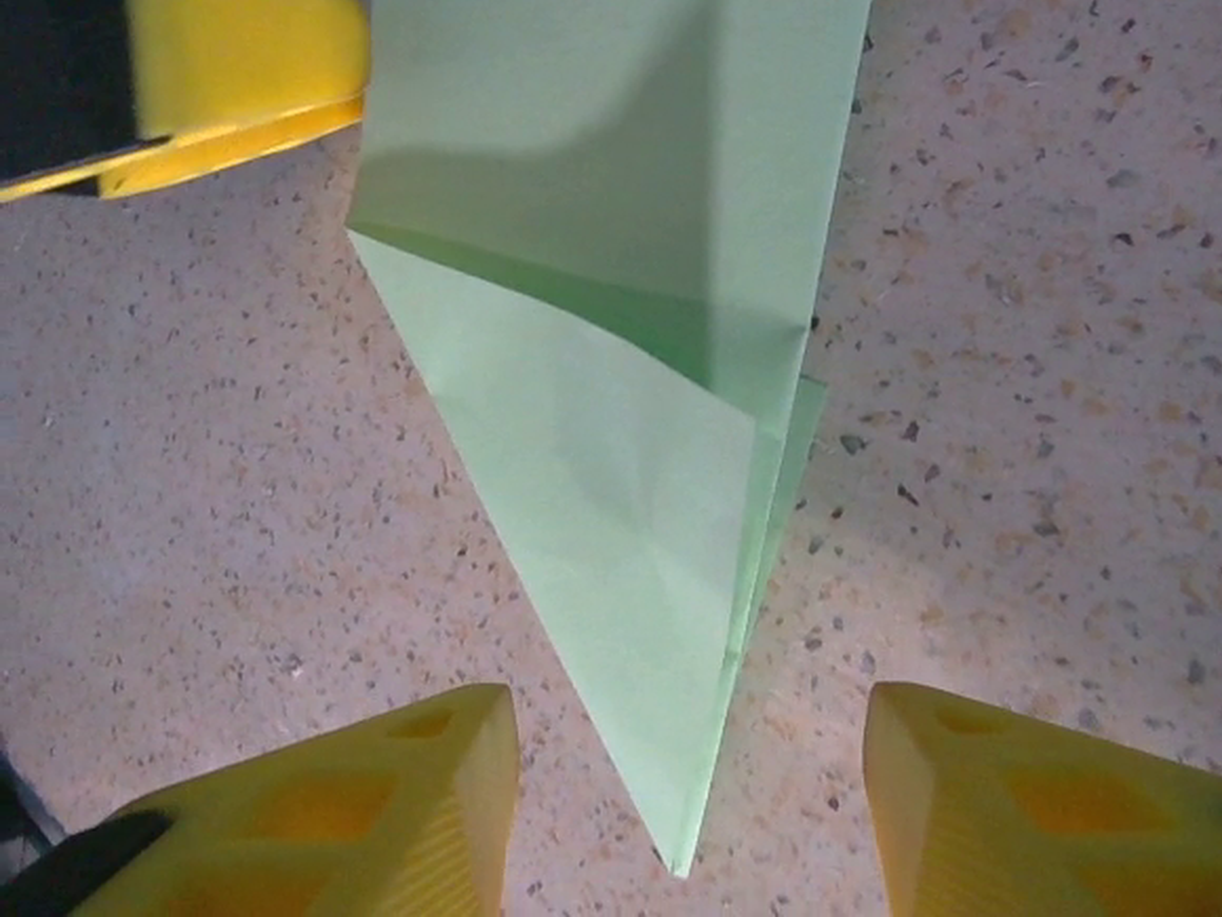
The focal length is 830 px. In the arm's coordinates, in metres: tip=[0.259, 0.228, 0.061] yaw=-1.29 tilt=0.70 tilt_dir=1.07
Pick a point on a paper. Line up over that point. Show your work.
Paper: pixel (612, 95)
Spot straight below the gripper: (849, 629)
Offset right in the image: about -0.038 m
Offset up in the image: about 0.093 m
Image right, in the arm's axes = (cos(yaw), sin(yaw)) = (cos(-1.29), sin(-1.29)) = (0.277, -0.961)
Image up, in the arm's axes = (-sin(yaw), cos(yaw)) = (0.961, 0.277)
Move = offset right * image right + offset up * image up = -0.038 * (0.277, -0.961) + 0.093 * (0.961, 0.277) = (0.079, 0.062) m
Goal = tip + move = (0.259, 0.228) + (0.079, 0.062) = (0.338, 0.290) m
Length of the move = sqrt(0.079^2 + 0.062^2) = 0.100 m
Lined up before moving (within 0.02 m)? 0.100 >= 0.02, so no
